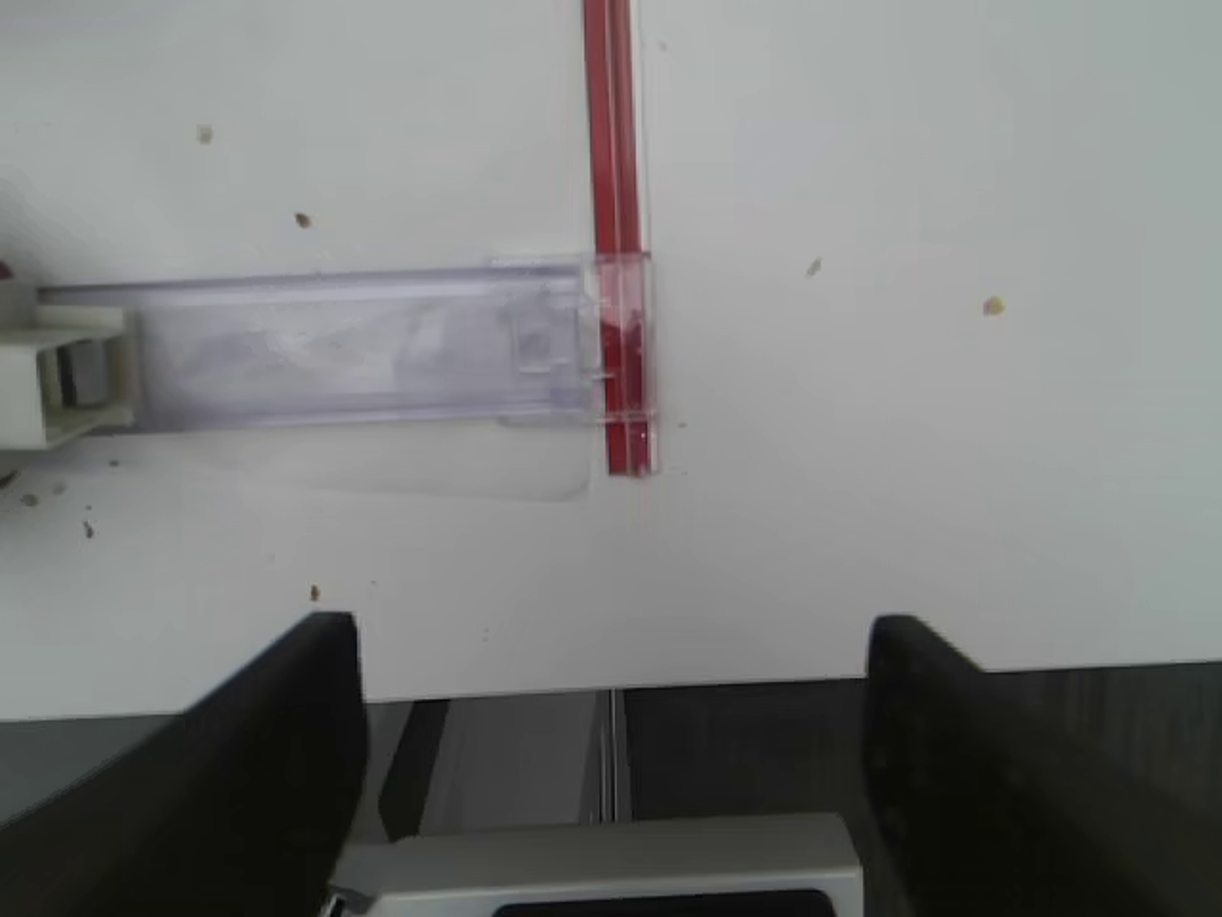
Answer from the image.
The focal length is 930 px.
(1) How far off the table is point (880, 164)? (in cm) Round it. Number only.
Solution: 0
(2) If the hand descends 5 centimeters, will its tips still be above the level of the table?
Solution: yes
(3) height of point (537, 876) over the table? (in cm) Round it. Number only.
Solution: 2
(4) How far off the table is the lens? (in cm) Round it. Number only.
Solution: 21
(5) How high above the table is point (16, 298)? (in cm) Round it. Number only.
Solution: 2
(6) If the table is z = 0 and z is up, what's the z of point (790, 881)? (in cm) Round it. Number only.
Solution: 3
